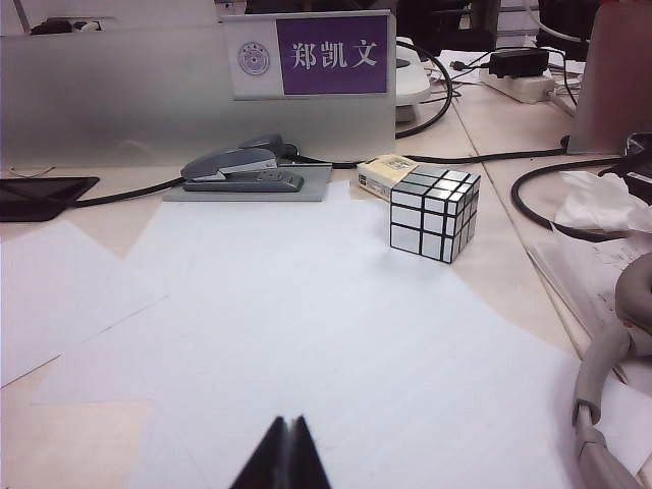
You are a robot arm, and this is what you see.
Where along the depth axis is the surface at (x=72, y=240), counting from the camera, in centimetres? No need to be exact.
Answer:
45 centimetres
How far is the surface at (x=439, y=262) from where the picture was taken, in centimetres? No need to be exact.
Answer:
39 centimetres
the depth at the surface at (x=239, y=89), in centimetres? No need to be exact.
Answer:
54 centimetres
